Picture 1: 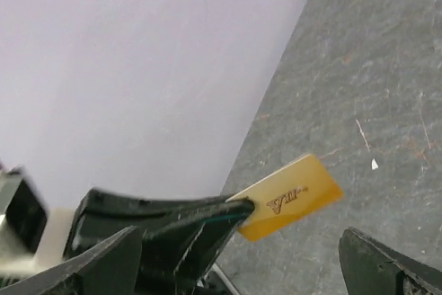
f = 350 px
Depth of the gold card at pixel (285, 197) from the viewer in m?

Roughly 0.255 m from the viewpoint.

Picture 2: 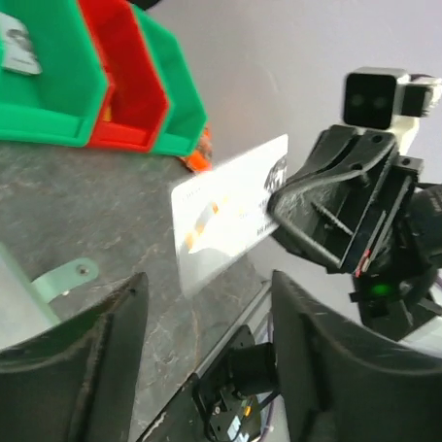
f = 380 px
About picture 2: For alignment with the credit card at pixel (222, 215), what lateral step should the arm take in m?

Estimate: 0.006 m to the right.

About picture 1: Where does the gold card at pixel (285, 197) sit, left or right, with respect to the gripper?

For the gold card at pixel (285, 197), it's right.

